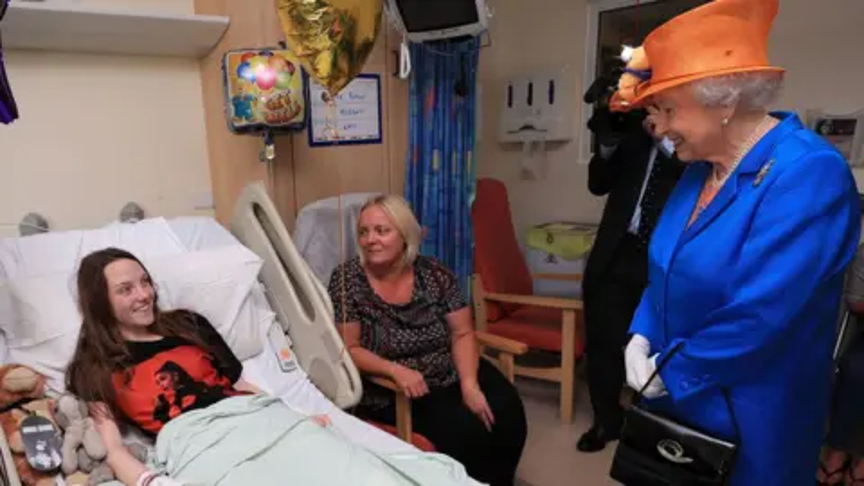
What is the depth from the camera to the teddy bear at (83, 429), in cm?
133.8
